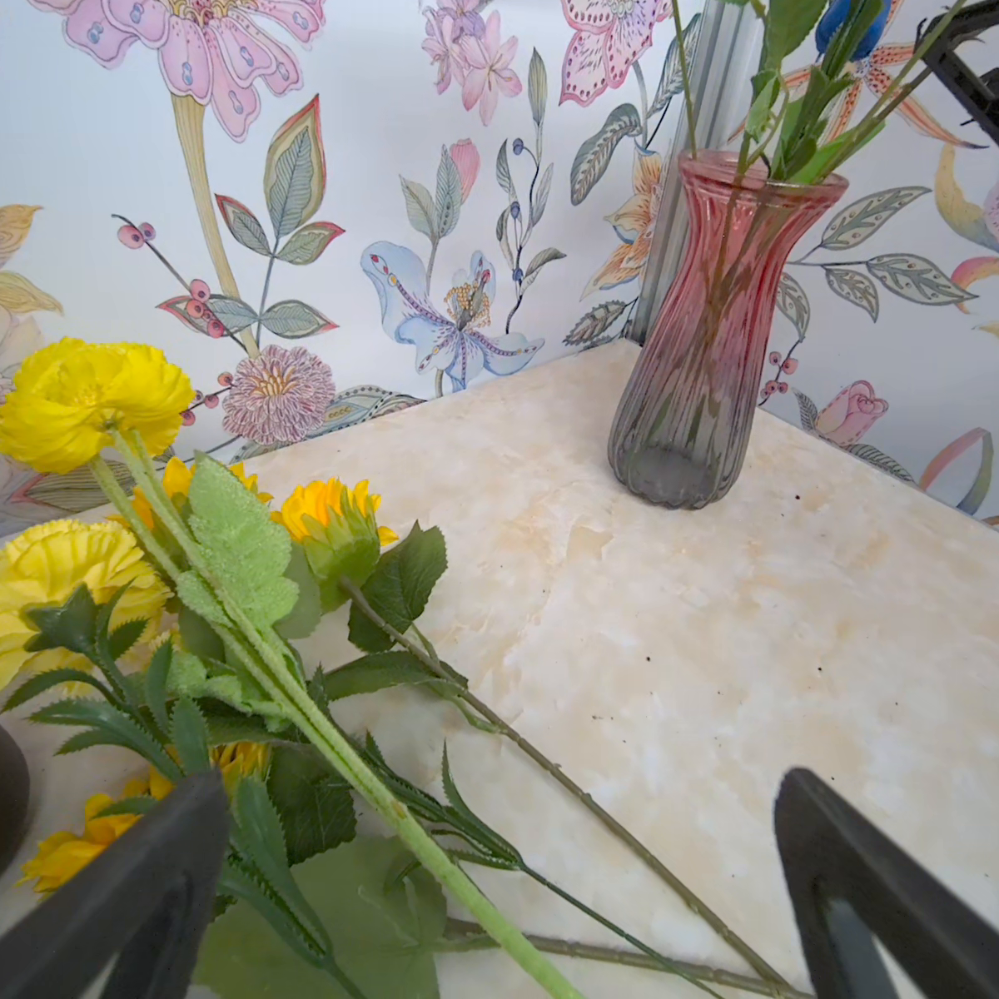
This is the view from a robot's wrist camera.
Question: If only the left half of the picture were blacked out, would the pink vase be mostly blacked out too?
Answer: No.

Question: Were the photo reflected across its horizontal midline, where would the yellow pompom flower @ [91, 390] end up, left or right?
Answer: Left.

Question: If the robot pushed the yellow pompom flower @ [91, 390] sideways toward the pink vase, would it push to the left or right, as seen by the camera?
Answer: Right.

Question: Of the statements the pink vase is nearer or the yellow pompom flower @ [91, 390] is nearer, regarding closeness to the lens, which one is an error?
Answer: The pink vase is nearer.

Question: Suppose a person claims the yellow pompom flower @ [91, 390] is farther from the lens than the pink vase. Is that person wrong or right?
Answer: Wrong.

